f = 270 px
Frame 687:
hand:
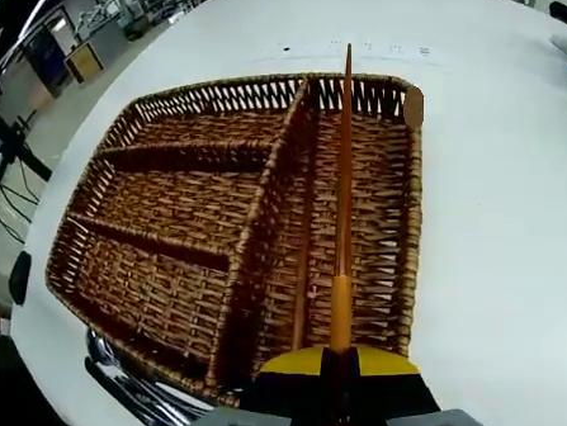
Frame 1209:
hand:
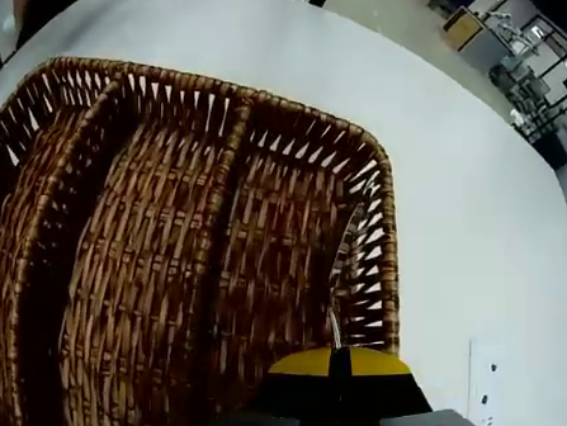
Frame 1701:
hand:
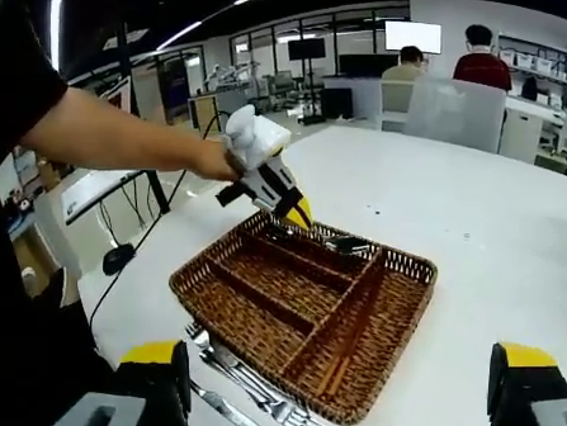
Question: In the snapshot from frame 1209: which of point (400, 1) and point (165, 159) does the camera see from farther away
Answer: Point (400, 1)

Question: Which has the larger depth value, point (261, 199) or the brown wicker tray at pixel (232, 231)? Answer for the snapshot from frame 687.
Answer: The brown wicker tray at pixel (232, 231)

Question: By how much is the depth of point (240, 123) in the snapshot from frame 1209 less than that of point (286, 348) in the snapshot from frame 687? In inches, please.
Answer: 1.4 inches

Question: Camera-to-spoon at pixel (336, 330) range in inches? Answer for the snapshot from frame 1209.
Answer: 5.2 inches

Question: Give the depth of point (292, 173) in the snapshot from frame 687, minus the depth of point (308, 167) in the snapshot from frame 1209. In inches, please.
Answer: 1.3 inches

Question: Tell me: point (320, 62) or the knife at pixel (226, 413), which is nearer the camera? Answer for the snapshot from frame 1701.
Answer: The knife at pixel (226, 413)

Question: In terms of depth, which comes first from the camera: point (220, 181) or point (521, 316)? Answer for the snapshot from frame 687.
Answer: Point (521, 316)

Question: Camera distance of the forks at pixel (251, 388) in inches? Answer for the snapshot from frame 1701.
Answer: 11.3 inches

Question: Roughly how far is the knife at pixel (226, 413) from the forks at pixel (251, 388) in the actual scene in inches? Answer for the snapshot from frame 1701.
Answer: 2.0 inches

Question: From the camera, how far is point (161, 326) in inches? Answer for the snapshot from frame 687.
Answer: 7.6 inches

